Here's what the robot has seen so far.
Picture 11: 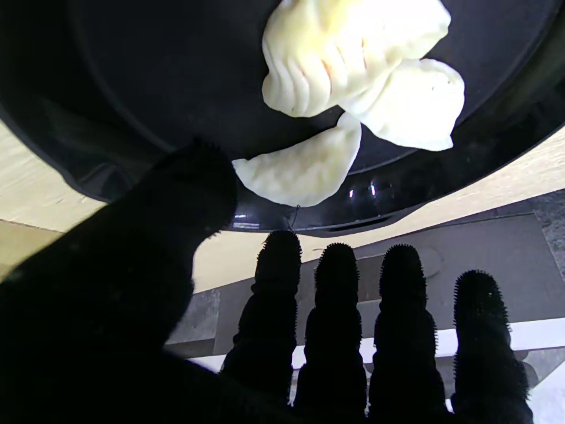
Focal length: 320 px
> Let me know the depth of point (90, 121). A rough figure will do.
126 mm.
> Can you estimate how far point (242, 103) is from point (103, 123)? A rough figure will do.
57 mm.
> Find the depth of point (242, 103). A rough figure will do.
149 mm.
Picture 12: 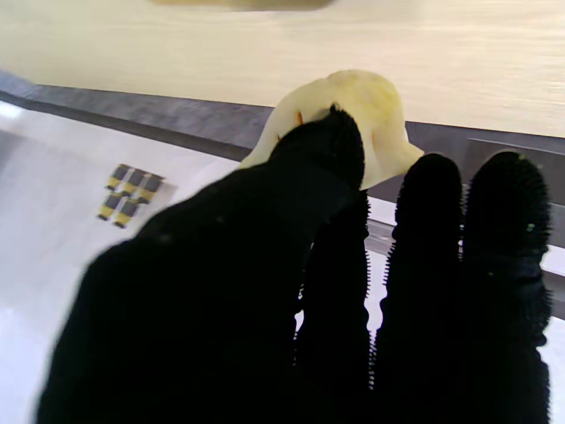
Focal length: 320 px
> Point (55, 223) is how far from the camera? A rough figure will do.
606 mm.
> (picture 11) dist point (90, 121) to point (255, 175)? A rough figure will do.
78 mm.
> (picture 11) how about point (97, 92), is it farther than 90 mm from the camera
Yes.
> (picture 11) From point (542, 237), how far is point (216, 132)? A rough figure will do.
357 mm.
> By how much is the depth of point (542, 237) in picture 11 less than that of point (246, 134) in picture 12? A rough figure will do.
126 mm.
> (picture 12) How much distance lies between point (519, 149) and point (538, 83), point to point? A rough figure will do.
109 mm.
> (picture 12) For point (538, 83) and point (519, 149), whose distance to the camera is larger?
Point (519, 149).
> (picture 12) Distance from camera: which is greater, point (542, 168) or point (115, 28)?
Point (115, 28).
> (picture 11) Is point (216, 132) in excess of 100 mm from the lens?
Yes.
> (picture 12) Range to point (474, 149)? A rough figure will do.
330 mm.
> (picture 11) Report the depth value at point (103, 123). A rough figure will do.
133 mm.
